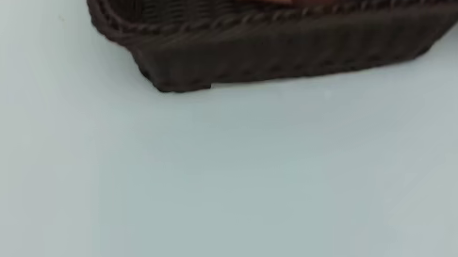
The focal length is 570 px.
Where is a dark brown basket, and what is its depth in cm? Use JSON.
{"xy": [193, 38], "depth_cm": 38.2}
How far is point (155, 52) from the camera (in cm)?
40.3
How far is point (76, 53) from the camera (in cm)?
49.0
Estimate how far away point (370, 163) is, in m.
0.452
